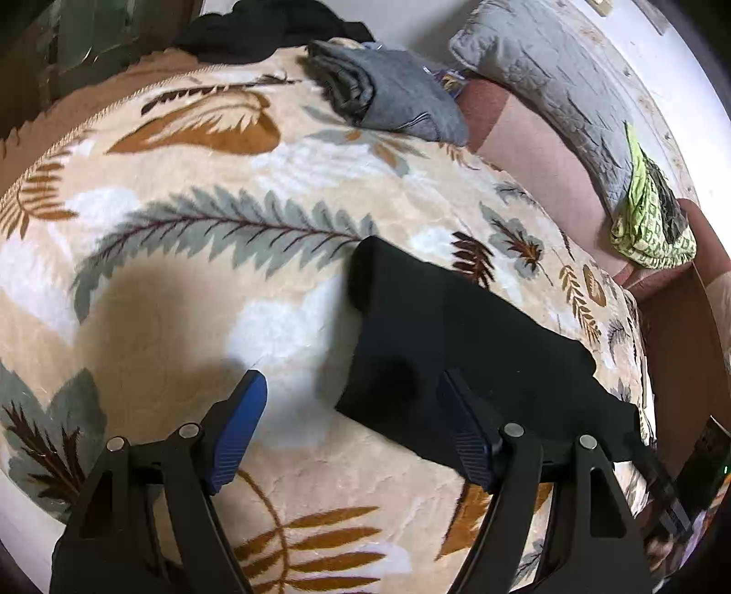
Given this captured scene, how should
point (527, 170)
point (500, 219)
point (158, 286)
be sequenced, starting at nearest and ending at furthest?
point (158, 286)
point (500, 219)
point (527, 170)

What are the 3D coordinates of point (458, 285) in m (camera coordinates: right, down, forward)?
(0.079, -0.010, 0.198)

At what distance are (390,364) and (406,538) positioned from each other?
11.0 centimetres

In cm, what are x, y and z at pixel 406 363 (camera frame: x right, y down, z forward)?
(3.1, 3.7, 15.5)

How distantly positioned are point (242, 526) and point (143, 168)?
0.235 metres

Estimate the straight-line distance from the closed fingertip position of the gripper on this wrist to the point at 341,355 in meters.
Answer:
0.026

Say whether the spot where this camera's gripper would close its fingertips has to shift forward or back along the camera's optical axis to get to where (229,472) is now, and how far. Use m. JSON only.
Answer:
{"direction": "back", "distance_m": 0.063}

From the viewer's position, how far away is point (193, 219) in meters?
0.152

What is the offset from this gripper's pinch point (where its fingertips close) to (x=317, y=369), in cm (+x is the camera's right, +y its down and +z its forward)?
(-1.8, 0.3, 1.6)

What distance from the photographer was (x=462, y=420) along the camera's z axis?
88mm

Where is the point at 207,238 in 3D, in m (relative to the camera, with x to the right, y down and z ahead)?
(-0.087, -0.036, 0.152)

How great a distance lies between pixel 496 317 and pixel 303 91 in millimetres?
339

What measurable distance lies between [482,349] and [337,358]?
10.3 centimetres

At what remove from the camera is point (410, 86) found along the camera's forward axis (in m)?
0.345

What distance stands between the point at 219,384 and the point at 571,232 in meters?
0.800

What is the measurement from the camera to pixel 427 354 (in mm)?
163

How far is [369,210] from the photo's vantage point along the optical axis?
0.218 metres

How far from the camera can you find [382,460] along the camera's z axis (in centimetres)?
13.6

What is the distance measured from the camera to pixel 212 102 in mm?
187

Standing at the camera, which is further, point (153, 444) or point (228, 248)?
point (228, 248)

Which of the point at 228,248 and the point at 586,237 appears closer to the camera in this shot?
the point at 228,248

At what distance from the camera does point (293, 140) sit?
0.237 meters

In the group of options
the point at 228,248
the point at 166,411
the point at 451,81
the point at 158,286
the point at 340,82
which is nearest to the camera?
the point at 166,411

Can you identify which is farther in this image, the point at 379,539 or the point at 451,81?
the point at 451,81

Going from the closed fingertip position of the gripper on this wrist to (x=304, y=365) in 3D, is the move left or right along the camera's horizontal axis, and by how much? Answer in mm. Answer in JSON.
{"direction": "left", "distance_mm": 25}

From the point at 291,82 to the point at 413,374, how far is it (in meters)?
0.386

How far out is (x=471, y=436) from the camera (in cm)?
7.9
